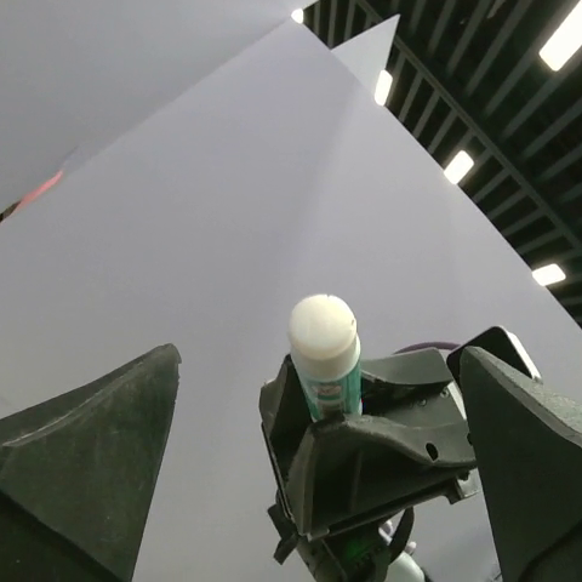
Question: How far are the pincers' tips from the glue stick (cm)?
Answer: 3

